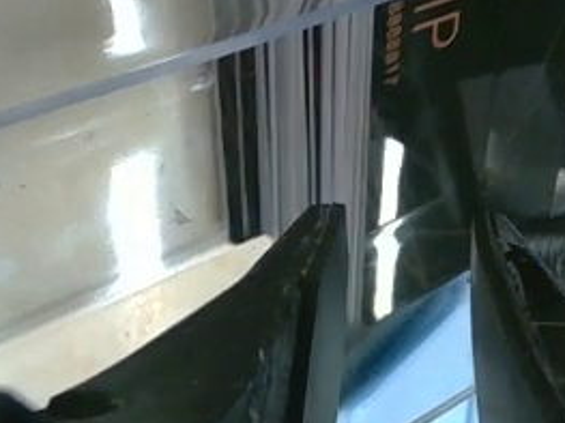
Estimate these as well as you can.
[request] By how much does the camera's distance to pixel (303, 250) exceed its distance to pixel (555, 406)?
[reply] 4.9 cm
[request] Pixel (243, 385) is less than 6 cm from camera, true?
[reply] no
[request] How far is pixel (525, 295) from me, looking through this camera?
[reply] 10.3 cm
